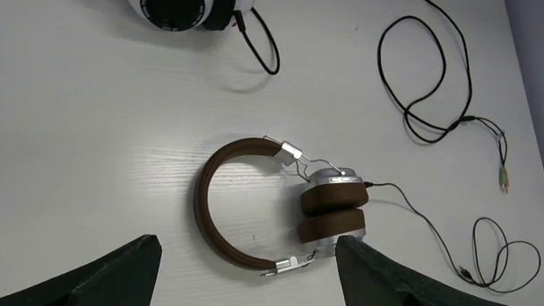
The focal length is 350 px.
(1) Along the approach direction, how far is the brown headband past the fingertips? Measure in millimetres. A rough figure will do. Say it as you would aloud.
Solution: Two hundred twenty-one millimetres.
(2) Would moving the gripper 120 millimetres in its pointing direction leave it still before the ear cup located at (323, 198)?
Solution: Yes.
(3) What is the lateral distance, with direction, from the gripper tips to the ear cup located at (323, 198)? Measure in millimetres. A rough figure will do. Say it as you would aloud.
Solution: Right by seventy-eight millimetres.
